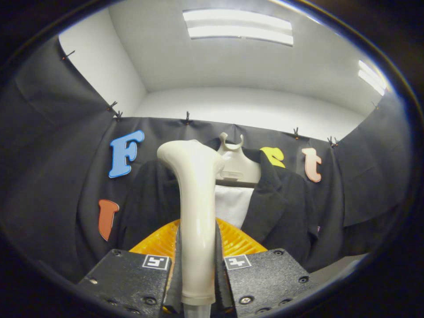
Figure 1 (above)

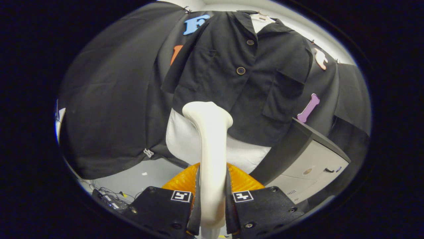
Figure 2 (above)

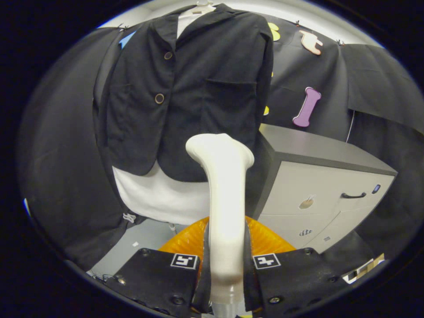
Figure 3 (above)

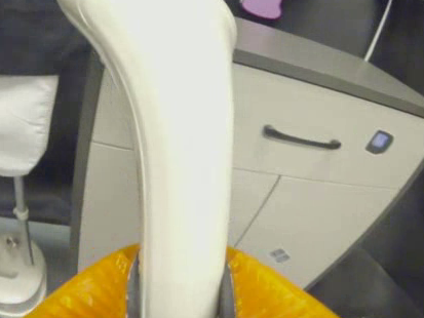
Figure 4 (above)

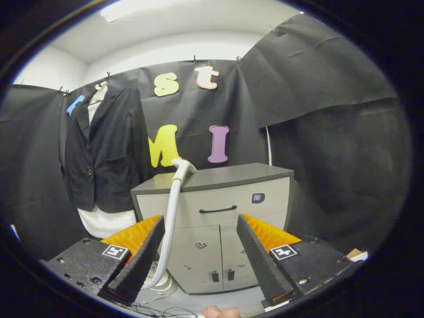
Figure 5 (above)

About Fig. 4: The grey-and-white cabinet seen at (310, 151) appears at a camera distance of 45 centimeters.
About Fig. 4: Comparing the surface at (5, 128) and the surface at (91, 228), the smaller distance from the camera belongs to the surface at (5, 128).
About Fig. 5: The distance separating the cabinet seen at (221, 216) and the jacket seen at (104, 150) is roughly 51 centimeters.
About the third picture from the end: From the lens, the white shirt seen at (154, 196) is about 35 centimeters away.
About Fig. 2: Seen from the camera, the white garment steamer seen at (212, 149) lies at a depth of 12 centimeters.
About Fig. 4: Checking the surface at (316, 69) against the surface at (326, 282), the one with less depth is the surface at (316, 69).
